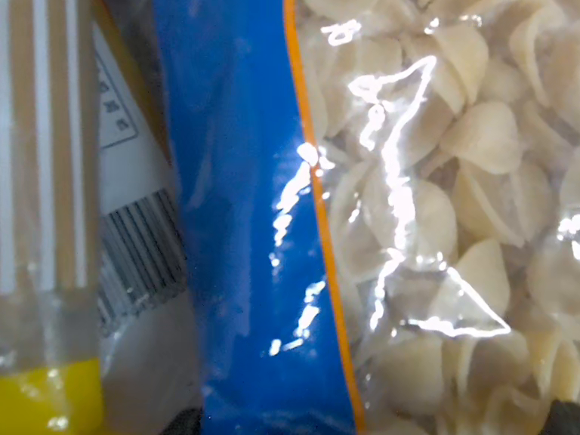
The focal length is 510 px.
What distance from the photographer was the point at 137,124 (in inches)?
4.78

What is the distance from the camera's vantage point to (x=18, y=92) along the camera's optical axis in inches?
3.68

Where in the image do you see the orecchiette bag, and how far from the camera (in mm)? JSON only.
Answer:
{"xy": [451, 113], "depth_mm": 87}

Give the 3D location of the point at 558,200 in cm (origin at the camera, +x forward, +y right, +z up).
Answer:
(9.0, 5.1, 0.3)

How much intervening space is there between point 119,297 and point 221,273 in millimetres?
35

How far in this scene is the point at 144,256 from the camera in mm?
116

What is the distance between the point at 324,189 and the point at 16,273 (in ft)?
0.159

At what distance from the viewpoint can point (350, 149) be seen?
0.279 ft

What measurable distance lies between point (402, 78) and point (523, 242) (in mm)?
36

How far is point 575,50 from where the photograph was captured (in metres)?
0.087

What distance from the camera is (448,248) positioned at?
0.087m

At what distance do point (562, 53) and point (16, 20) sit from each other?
0.323 ft

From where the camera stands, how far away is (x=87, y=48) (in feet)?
0.352

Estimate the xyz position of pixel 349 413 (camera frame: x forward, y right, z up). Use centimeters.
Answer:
(8.5, 1.0, -2.9)

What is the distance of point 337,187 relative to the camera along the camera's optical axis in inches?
3.34
